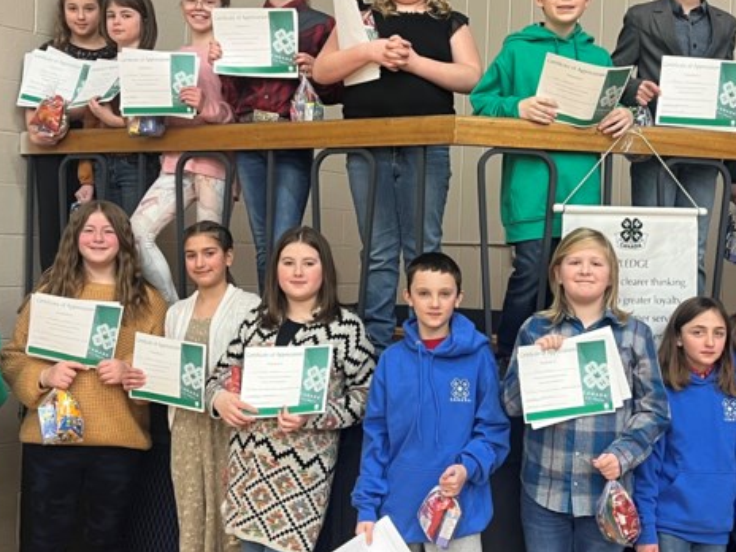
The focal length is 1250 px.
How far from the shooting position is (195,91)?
3499 mm

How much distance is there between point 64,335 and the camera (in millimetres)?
3347

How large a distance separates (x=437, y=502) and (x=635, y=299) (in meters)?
0.75

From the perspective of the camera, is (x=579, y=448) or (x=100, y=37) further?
(x=100, y=37)

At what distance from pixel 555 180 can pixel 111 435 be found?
4.51 feet

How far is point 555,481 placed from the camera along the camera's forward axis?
284cm

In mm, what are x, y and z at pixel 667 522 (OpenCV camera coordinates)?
(702, 579, 2874)

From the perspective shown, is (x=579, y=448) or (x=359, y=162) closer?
(x=579, y=448)

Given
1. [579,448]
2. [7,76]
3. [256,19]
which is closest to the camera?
[579,448]

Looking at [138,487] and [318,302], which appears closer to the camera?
[318,302]

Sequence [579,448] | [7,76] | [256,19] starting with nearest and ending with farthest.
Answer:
[579,448] → [256,19] → [7,76]

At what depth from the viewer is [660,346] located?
3024 millimetres

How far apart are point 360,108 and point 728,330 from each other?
3.67 feet

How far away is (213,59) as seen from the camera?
11.6ft

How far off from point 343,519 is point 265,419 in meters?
0.36

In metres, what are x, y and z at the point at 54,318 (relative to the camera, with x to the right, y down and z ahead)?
(-0.83, 0.11, 3.36)

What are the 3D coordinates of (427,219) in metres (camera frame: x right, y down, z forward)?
(0.15, -0.14, 3.22)

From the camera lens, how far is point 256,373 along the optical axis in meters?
2.94

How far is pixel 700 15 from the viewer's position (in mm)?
3627

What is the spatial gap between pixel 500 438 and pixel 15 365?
4.67 ft

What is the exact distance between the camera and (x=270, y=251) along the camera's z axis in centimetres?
333

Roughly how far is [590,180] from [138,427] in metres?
1.40

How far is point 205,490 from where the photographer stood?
333cm
